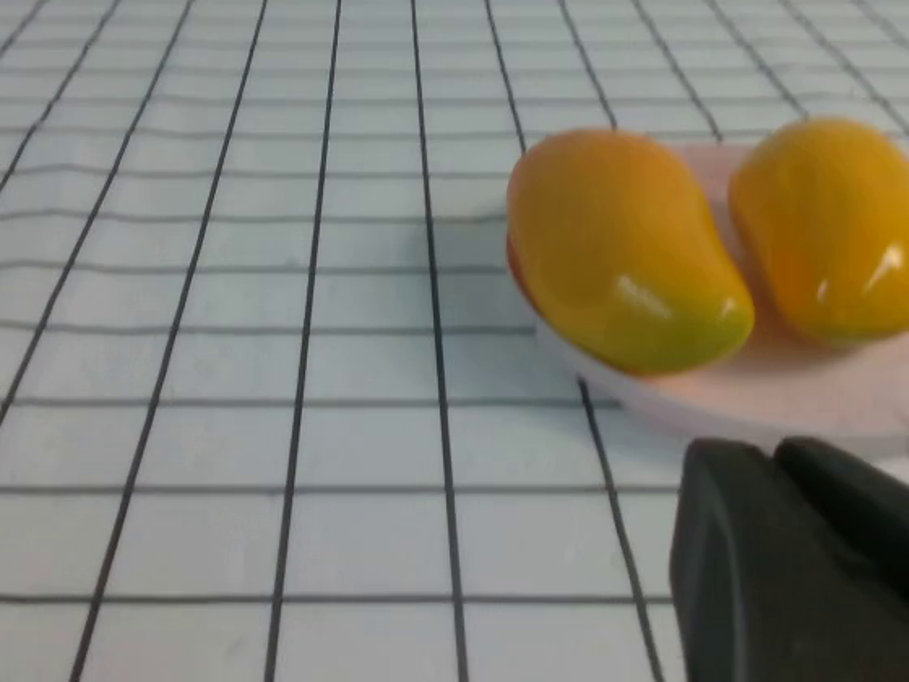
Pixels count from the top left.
**Would the right arm have the shorter reach to the pink plate at [784, 385], if arms stood at the photo's left and right edges?**
yes

**If the pink plate at [784, 385] were pushed to the right in the image, would it end up nearer the photo's centre?**
no

